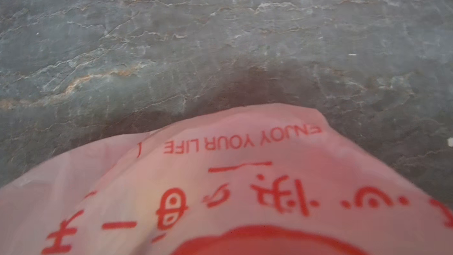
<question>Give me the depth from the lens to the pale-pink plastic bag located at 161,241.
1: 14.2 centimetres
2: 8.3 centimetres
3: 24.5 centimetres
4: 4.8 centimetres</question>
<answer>2</answer>
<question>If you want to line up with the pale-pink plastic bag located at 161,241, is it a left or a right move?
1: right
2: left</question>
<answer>2</answer>
